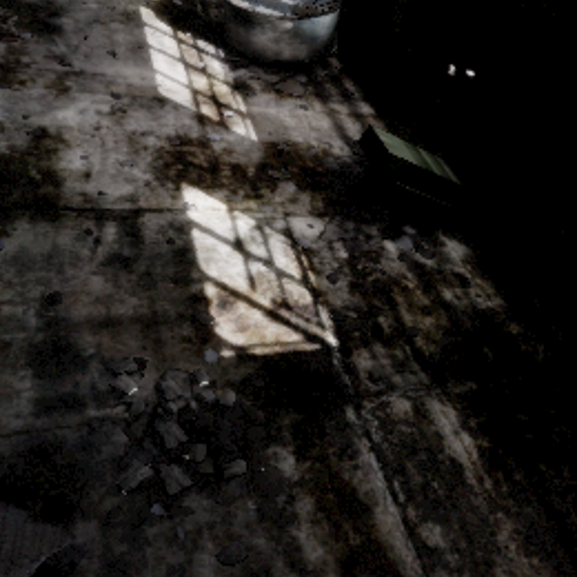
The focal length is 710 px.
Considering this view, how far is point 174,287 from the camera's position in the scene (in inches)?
299

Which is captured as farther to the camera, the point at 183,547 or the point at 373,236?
the point at 373,236

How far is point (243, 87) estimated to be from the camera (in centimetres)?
1134

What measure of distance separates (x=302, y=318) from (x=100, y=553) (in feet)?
9.68

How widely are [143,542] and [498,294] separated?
4.94 meters

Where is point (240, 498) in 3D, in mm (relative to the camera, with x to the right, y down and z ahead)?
(-322, 1583, 5960)

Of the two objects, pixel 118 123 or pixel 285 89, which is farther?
pixel 285 89

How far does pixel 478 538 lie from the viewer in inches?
238

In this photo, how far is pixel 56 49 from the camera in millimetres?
10965

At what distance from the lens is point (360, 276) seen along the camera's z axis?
8304 millimetres

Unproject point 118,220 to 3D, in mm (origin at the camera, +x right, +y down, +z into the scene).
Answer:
(-1827, -799, 8215)

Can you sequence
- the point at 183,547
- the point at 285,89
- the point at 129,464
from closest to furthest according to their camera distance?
1. the point at 183,547
2. the point at 129,464
3. the point at 285,89

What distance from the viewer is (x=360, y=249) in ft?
28.5

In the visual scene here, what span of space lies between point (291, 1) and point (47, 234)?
21.5ft

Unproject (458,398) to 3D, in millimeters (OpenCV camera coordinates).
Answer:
(1719, 1072, 7154)

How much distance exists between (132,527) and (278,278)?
3.12m

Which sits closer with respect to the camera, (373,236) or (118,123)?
(373,236)

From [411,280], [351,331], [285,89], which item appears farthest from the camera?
[285,89]

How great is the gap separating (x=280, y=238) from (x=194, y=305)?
1.57 meters

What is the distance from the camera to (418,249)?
8.92m

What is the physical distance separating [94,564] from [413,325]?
388cm

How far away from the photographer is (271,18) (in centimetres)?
1148

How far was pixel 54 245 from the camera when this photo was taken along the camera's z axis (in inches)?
304
